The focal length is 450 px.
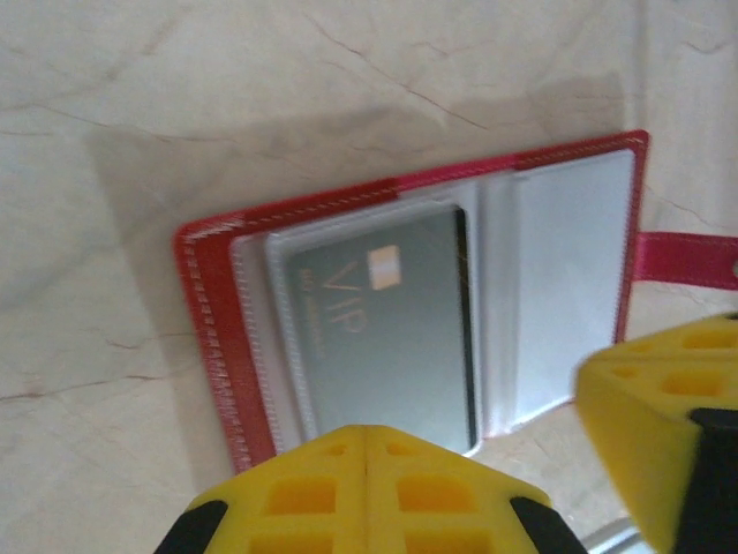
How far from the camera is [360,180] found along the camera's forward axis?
0.120m

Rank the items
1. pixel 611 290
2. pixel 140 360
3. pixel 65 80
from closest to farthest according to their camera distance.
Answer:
pixel 65 80 → pixel 140 360 → pixel 611 290

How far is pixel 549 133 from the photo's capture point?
0.144 meters

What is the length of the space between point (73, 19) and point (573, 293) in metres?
0.160

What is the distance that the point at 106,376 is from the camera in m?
0.105

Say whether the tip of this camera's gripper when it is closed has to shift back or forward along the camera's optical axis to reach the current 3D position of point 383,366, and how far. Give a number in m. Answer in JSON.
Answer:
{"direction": "forward", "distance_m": 0.037}

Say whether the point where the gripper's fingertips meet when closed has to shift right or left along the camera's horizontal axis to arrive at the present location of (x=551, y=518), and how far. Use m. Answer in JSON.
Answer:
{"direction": "right", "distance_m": 0.024}

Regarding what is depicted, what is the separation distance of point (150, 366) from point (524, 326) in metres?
0.115

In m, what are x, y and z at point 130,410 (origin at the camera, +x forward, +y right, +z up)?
(0.110, -0.057, -0.032)

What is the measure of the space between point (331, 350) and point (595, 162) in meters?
0.104

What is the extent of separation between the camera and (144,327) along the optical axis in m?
0.106

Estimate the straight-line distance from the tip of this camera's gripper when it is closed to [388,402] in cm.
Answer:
4.2

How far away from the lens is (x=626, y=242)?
0.167 metres

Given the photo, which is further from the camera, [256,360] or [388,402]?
[388,402]

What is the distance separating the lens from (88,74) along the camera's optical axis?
8.7 cm

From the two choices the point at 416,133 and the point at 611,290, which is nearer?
the point at 416,133

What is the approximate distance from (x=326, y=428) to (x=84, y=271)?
2.86 inches

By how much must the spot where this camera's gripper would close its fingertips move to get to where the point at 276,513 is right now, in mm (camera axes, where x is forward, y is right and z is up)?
(-24, -14, 0)

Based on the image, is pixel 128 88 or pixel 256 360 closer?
pixel 128 88

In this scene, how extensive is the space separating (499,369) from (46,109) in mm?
142

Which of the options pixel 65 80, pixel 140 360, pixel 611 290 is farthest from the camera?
pixel 611 290

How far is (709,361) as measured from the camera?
0.094 m

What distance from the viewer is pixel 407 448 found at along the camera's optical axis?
0.079 meters

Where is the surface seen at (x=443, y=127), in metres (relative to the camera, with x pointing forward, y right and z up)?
(0.126, 0.023, 0.042)

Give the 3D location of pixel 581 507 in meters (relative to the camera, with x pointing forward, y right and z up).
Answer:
(0.226, 0.111, -0.115)

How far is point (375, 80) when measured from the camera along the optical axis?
114 millimetres

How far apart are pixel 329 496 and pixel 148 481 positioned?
2.82 inches
